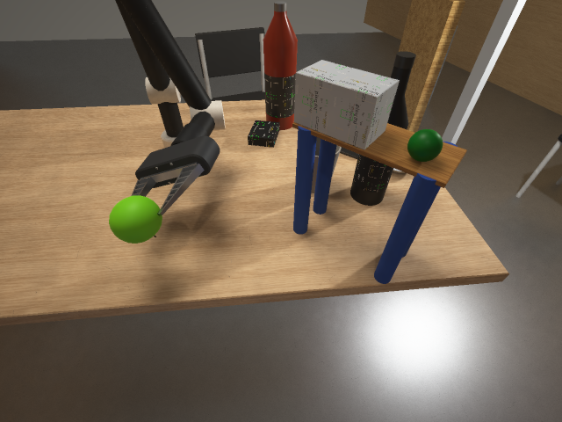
> Not the pixel distance, the real one: how far is the spot at pixel (269, 114) from the bottle at (280, 68) (m)?
0.14 m.
> depth from camera for the ball at (425, 145)
(Unit: m)
0.35 m.
> Who's closer to the camera, the box at (263, 134) or the spot at pixel (429, 342)?
The box at (263, 134).
> Estimate the distance between the camera and the bottle at (280, 68). (Unit: m)
0.76 m.
> What's the z-distance of the spot at pixel (427, 135) from the camera (m)?
0.35 m.
> How far is the spot at pixel (498, 41) from where the picture was taken (m)?
1.52 m.
